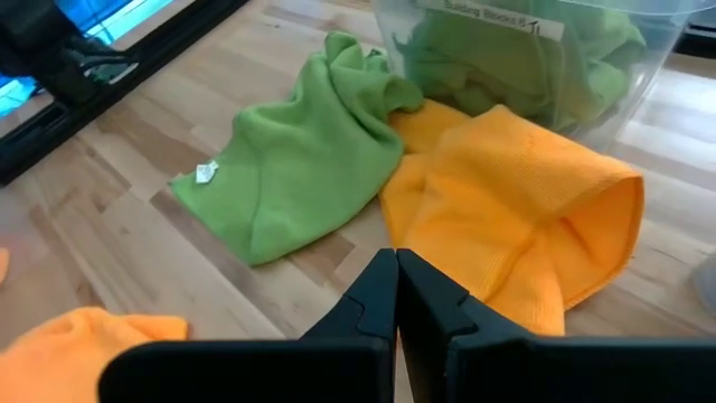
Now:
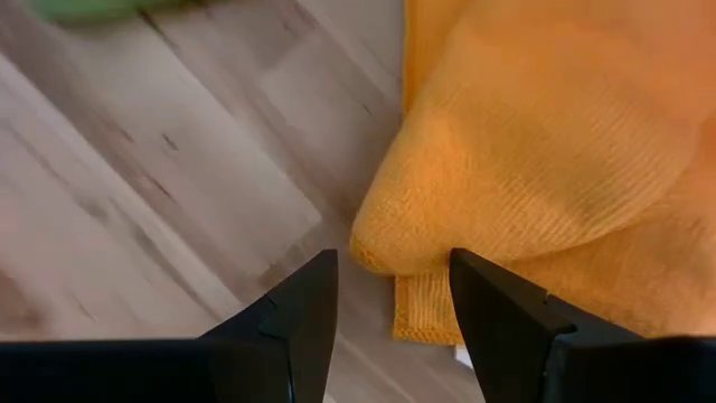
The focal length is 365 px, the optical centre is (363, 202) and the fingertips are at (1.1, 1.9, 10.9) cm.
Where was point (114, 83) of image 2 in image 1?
[273, 287]
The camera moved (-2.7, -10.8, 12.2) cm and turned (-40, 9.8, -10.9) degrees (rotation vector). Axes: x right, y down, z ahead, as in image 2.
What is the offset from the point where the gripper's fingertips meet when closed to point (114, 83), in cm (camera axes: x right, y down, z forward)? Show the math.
Match in image 1: (273, 287)
Lens distortion: small
Corrected for the turn = (273, 287) rotated by (40, -9.8, 10.9) degrees = (197, -16)
Disparity in y = -16 - 83 = -99 px
Pixels from centre = -16 - 202 = -218 px
Depth = (focal length · move down - pixels from centre · move ahead) / disparity = (365 · (-10.8) - (-218) · 12.2) / (-99) = (-3942 - (-2659.6)) / (-99) = -1282.4 / (-99) = 13.0 cm
Right of the camera = (x - centre x) · depth / focal length = (114 - 363) · 13.0 / 365 = -8.9 cm
Down from the camera = (y - centre y) · depth / focal length = (83 - 202) · 13.0 / 365 = -4.2 cm
Offset = (right, down, depth) - fingertips = (-8.9, -4.2, 13.0) - (1.1, 1.9, 10.9) = (-10.0, -6.1, 2.1) cm
Would closing now pinch that exact spot? no
